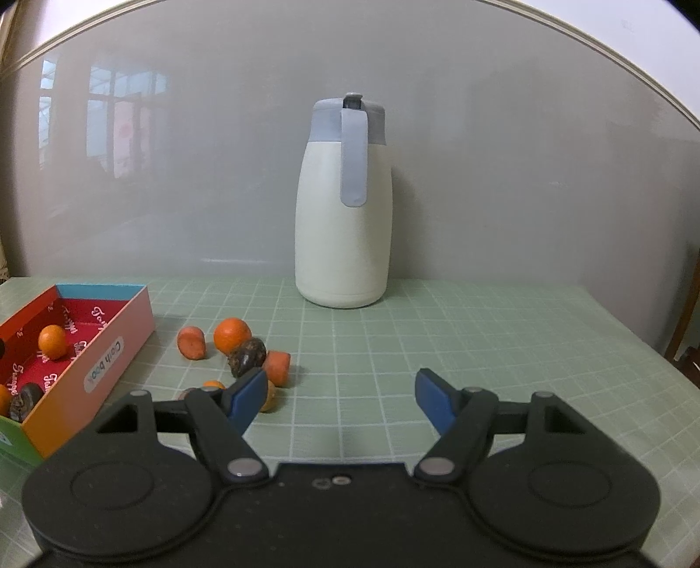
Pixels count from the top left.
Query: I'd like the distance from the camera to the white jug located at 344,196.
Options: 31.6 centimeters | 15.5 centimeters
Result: 31.6 centimeters
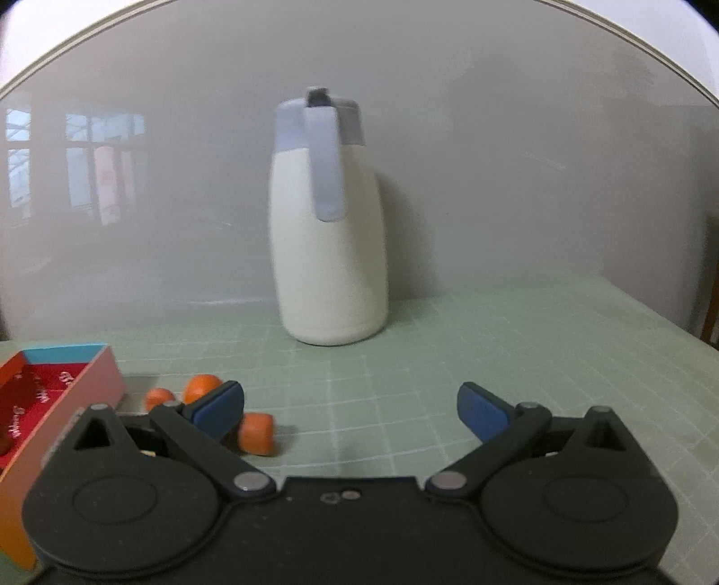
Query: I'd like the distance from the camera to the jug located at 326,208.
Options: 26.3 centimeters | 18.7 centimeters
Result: 26.3 centimeters
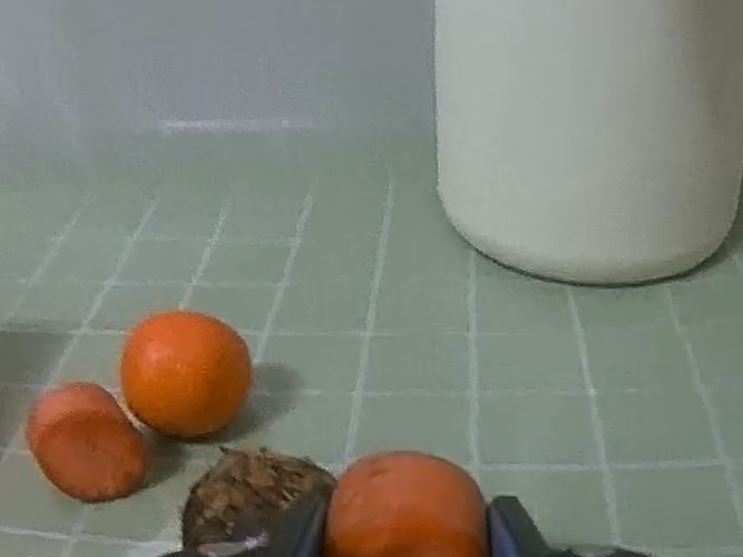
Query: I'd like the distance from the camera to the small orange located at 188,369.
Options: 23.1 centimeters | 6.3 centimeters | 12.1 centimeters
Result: 23.1 centimeters
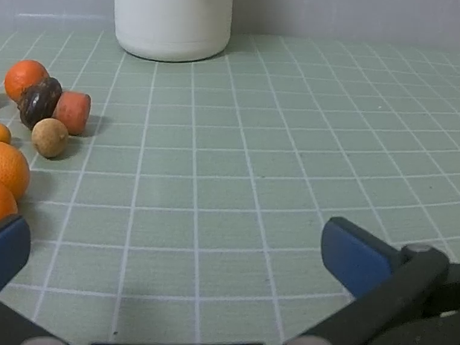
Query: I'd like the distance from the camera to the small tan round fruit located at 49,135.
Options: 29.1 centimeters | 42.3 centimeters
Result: 29.1 centimeters
